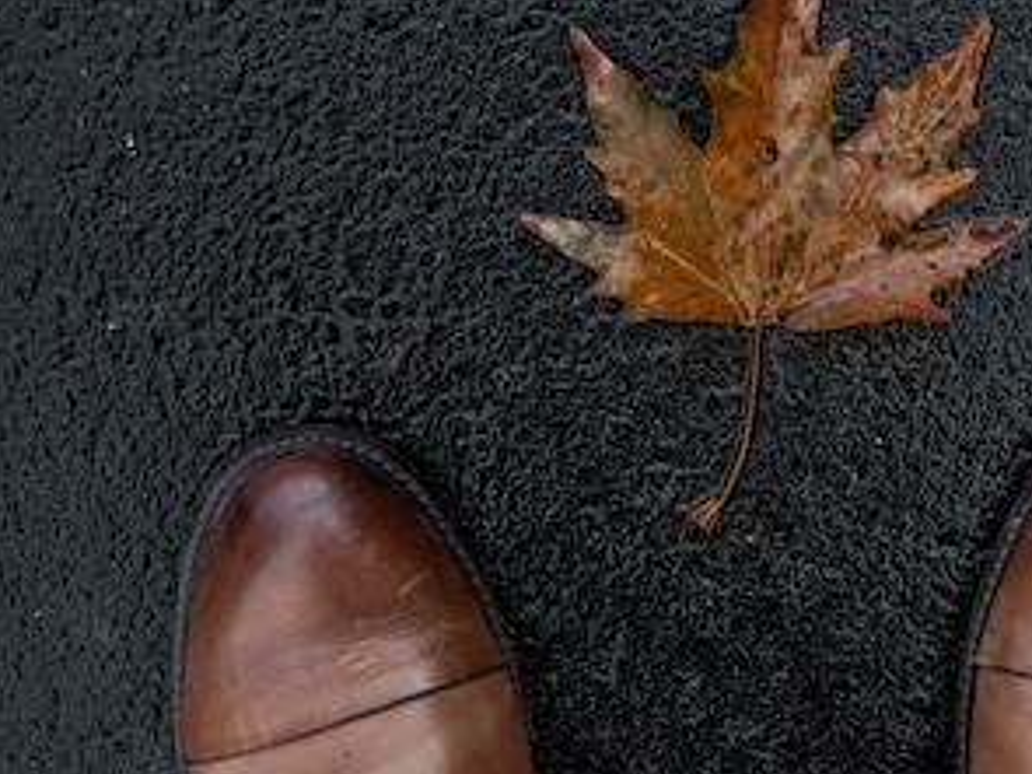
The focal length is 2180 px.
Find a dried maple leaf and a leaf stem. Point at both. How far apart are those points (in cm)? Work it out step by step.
Dried maple leaf: pixel (778, 187), depth ~ 67.1 cm
Leaf stem: pixel (746, 443), depth ~ 70.3 cm
Offset across the image ~ 7.7 cm
Depth offset = 70.3 - 67.1 = 3.2 cm
Total distance = sqrt(offset across the image**2 + depth offset**2) = sqrt(7.7**2 + 3.2**2) = 8.3 cm
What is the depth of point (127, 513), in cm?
71.2
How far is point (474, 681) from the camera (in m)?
0.708
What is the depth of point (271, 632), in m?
0.700
